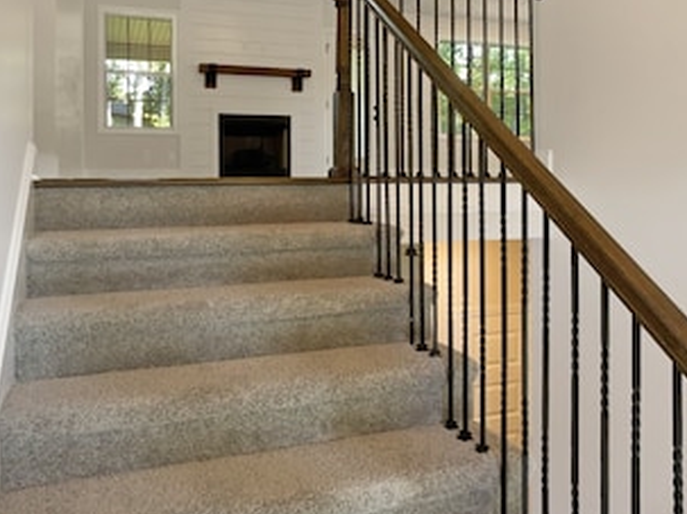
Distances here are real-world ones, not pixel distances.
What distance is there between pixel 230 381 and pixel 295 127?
6.12m

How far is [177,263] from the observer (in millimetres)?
2212

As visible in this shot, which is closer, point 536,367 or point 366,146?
point 366,146

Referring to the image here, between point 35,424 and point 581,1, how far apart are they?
2707 millimetres

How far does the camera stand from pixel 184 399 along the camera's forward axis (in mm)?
1754

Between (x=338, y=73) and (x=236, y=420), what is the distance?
5.43 feet

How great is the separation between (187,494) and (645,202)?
204 cm

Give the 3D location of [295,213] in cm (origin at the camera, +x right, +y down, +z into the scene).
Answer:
(-20, -19, 261)

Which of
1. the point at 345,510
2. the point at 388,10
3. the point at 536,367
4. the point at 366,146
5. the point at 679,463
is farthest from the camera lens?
the point at 536,367

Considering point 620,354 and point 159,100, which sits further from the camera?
point 159,100

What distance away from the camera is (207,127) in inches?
284

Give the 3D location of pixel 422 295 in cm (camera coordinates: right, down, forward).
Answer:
(25, 11, 218)

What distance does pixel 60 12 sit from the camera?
14.5ft

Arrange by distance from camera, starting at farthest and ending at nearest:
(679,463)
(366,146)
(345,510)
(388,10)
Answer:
(366,146) > (388,10) > (345,510) > (679,463)

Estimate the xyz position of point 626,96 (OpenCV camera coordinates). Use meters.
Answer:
(1.17, -0.68, 2.69)

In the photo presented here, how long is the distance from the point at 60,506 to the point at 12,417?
0.24 meters

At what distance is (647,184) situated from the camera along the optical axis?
8.64 feet

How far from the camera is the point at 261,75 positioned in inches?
290

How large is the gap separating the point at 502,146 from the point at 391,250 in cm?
90

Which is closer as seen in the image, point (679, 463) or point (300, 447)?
point (679, 463)

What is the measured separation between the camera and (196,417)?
5.75ft

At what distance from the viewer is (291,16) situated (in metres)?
7.47

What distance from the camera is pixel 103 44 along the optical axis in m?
6.71
